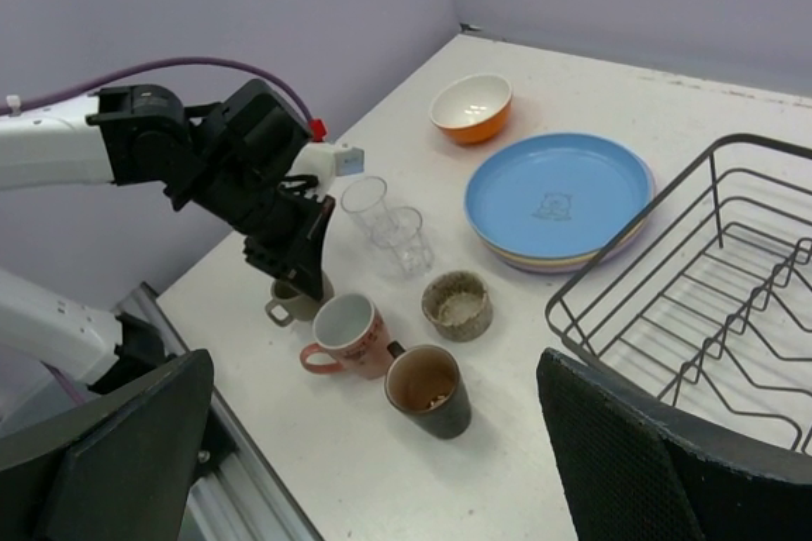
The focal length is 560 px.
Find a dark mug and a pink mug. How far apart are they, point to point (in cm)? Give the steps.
Dark mug: at (422, 383), depth ≈ 53.2 cm
Pink mug: at (351, 327), depth ≈ 57.3 cm
Offset in the image plane ≈ 8.7 cm
Depth offset = 57.3 − 53.2 = 4.1 cm
Straight-line distance = √(offset in the image plane² + depth offset²) = √(8.7² + 4.1²) = 9.6 cm
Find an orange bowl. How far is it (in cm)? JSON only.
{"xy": [472, 109], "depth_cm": 79.5}
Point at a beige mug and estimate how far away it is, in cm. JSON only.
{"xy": [297, 306], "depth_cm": 63.4}
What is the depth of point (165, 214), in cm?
85.6
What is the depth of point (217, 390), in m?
0.685
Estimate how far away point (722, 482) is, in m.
0.067
